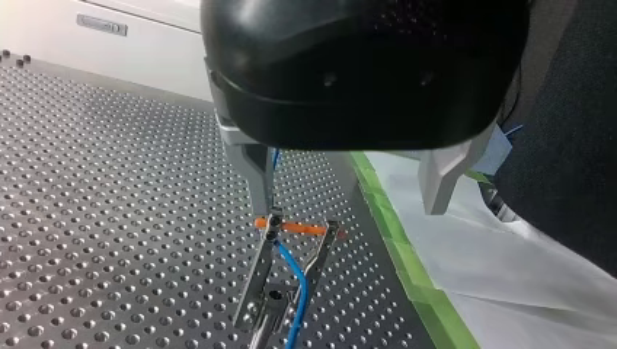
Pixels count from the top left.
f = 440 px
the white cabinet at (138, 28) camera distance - 112.7 centimetres
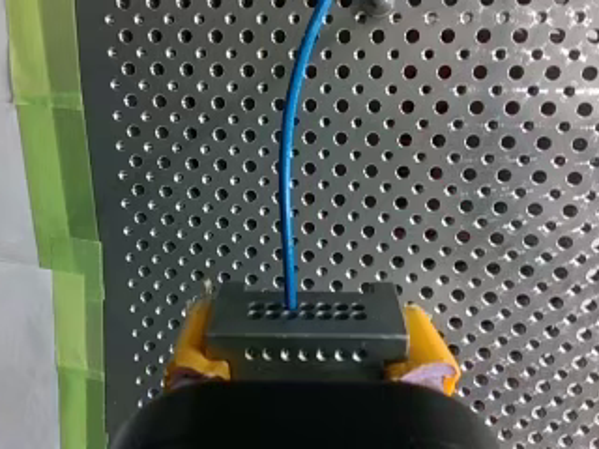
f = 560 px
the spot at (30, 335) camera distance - 44.3 centimetres
